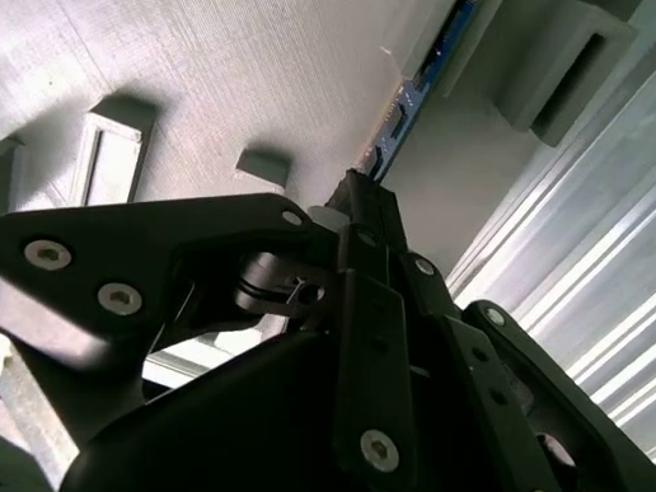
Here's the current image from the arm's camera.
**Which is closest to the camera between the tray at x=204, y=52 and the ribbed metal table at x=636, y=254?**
The tray.

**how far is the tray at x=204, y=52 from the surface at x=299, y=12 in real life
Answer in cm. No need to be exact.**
~3 centimetres.

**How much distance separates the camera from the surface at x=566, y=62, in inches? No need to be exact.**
~5 inches.

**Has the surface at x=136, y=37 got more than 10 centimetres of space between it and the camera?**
Yes.

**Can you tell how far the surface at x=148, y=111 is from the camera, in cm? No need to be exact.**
~16 centimetres.

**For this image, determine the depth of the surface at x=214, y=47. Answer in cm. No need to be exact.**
~15 centimetres.

